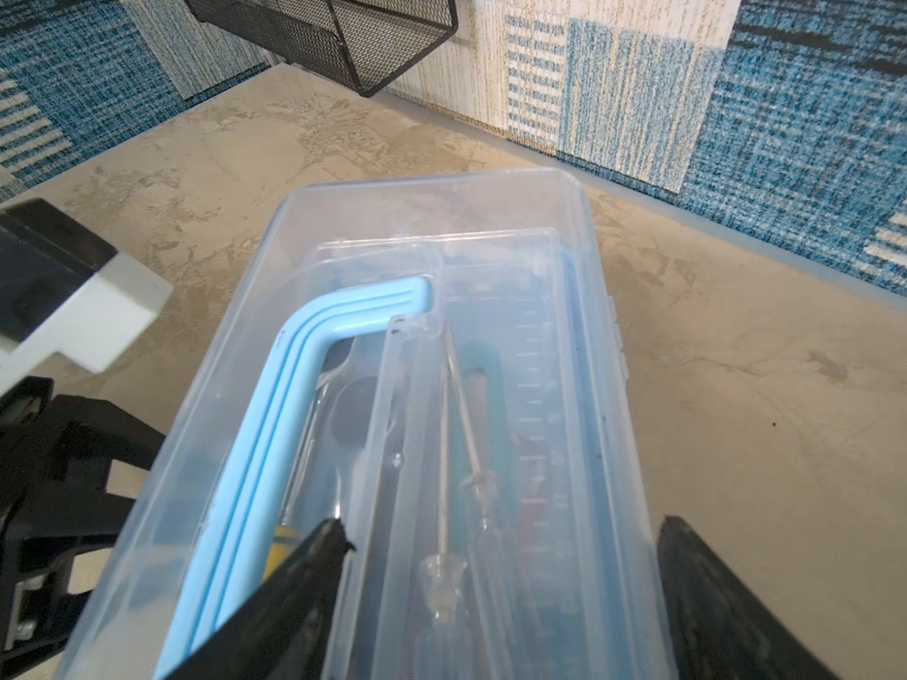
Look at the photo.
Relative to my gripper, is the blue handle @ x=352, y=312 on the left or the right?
left
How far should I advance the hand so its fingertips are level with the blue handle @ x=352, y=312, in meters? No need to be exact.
0.08
